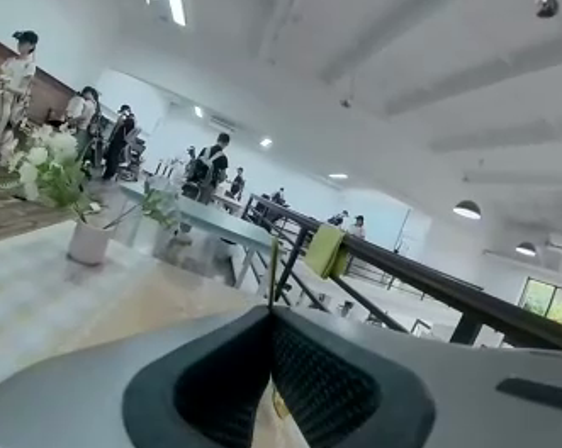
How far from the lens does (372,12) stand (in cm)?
191.3

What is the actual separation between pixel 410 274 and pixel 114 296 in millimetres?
808

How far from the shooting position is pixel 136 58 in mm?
2800

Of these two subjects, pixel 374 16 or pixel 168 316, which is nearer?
pixel 168 316

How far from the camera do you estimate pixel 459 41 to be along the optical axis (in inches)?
73.12

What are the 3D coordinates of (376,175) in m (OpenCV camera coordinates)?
(1.527, -0.743, 3.934)

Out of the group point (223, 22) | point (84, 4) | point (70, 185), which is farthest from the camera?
point (223, 22)

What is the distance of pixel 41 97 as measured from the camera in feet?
6.548

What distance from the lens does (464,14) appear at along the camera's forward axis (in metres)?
1.530

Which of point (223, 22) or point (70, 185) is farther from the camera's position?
point (223, 22)

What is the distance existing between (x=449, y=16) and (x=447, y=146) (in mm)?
2464

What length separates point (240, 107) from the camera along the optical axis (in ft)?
10.886

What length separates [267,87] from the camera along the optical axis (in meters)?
3.293

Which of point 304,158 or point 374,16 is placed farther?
point 304,158

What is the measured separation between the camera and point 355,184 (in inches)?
160.58

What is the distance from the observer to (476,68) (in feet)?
6.878

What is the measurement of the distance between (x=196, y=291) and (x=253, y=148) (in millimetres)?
3496

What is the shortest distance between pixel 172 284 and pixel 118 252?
0.543 ft

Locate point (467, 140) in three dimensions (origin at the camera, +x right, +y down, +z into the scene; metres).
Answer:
(2.890, -1.185, 3.350)

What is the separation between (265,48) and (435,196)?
3695 millimetres

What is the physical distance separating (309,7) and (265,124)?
66.63 inches

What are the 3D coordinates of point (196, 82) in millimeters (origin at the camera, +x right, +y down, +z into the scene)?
(-1176, -1970, 3095)

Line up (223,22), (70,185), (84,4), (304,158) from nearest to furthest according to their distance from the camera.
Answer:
(70,185) → (84,4) → (223,22) → (304,158)
